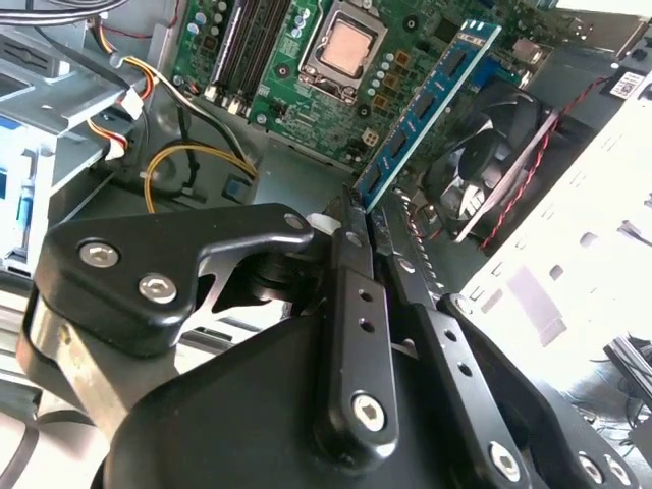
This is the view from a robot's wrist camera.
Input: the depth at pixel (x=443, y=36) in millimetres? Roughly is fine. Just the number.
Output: 312
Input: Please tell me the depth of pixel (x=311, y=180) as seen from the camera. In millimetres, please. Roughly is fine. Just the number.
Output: 329
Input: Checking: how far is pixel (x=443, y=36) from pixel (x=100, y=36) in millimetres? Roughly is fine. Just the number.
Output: 252
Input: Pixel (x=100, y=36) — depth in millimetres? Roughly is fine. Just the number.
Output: 278
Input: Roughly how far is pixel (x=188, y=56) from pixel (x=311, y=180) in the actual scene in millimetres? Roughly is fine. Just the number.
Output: 137
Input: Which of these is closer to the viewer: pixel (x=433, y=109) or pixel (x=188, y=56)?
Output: pixel (x=433, y=109)
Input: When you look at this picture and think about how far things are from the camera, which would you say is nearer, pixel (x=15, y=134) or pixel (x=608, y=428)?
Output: pixel (x=15, y=134)
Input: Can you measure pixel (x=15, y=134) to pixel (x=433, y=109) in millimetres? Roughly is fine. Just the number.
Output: 197
